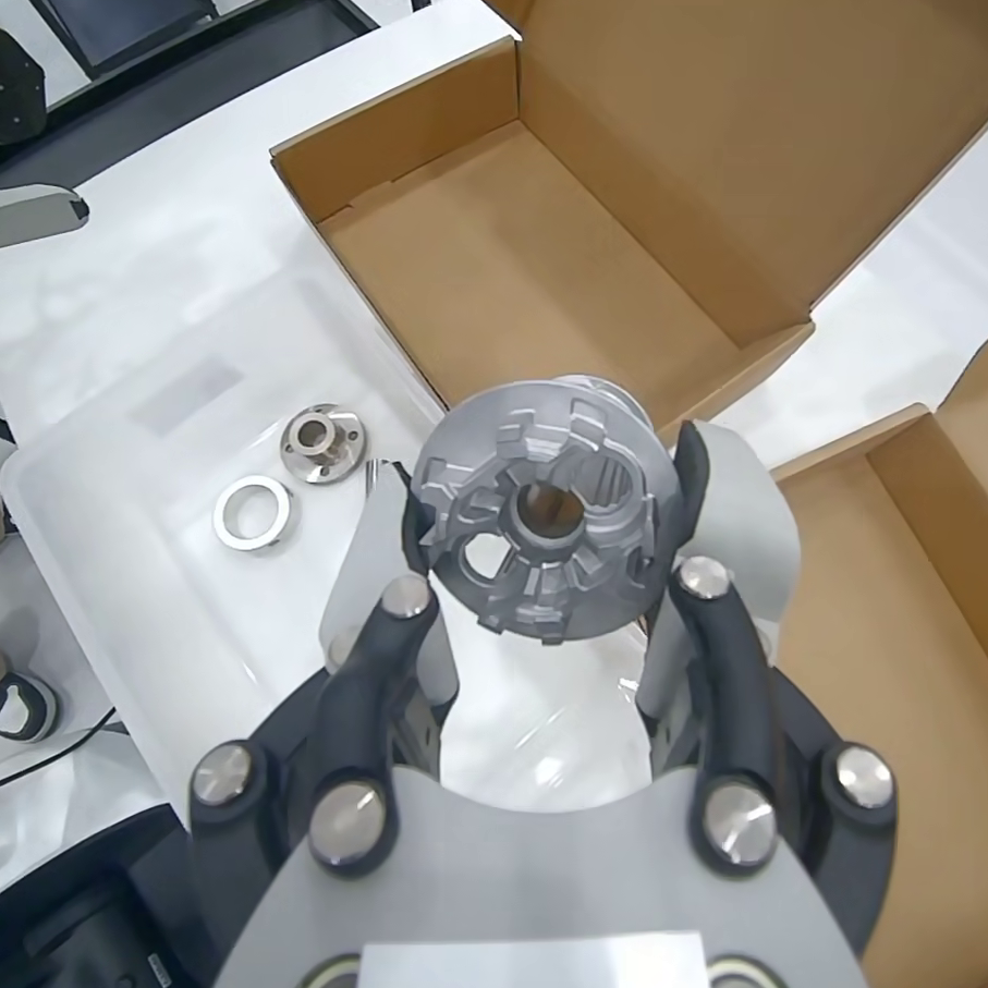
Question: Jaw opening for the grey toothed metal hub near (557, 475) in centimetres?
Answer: Approximately 5.5 cm

